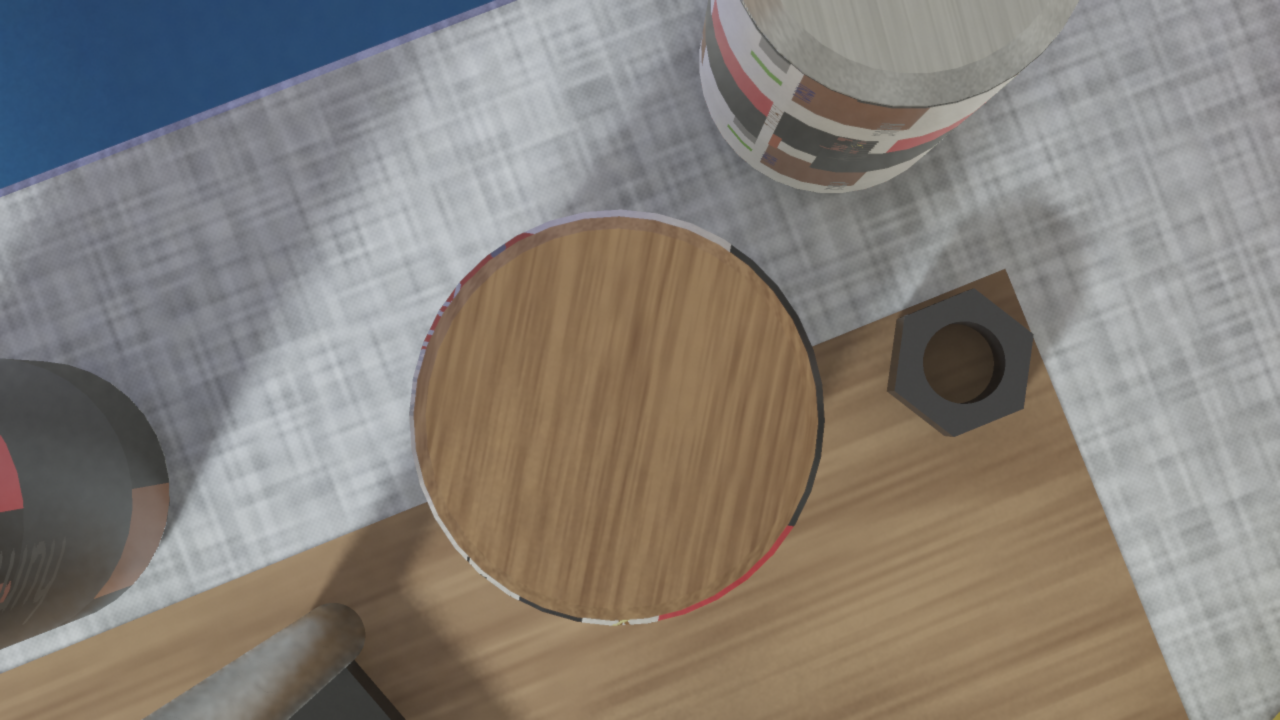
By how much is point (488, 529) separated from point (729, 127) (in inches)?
4.90

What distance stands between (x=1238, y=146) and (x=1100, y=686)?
4.46 inches

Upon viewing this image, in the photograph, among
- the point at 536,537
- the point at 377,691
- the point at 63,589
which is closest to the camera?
the point at 536,537

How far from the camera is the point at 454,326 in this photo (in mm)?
311

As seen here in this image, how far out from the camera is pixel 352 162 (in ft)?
1.41

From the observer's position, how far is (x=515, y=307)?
1.022 feet

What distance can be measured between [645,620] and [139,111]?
0.91 m

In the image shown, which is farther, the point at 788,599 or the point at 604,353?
the point at 788,599

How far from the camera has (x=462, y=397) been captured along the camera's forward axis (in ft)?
1.02

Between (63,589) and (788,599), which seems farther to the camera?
(788,599)

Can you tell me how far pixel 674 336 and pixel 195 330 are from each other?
15.2 cm

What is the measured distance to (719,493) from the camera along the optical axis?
31.1 centimetres

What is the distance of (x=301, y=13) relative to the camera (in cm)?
118.2

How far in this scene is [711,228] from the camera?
43.0 cm

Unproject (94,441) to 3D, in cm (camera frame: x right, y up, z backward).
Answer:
(-9.7, -1.4, -37.6)

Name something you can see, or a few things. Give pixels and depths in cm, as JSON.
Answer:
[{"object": "nut", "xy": [1004, 350], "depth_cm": 41.5}]

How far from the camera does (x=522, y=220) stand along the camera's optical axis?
0.43 metres

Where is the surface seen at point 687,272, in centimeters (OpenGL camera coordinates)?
(0.7, 1.3, -31.2)
